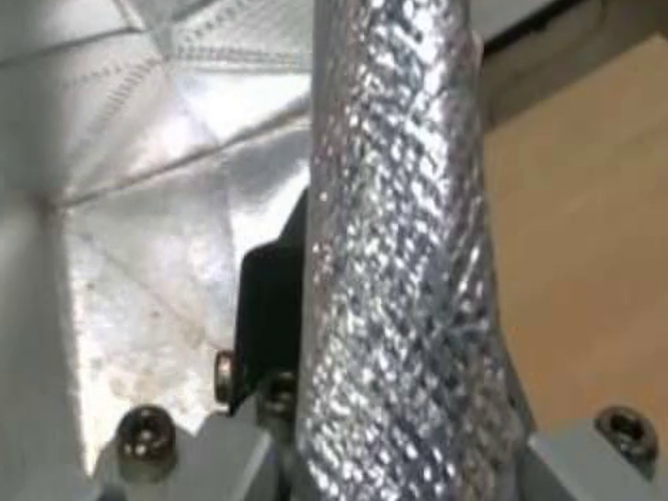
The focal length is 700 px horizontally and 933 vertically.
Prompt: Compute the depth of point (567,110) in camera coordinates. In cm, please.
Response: 67.6 cm

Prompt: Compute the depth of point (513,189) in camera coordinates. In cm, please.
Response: 63.2 cm

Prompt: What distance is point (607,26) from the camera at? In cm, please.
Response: 256.5 cm

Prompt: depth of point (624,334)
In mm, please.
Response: 459 mm

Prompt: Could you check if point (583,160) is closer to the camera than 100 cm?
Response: yes

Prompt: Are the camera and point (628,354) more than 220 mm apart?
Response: yes

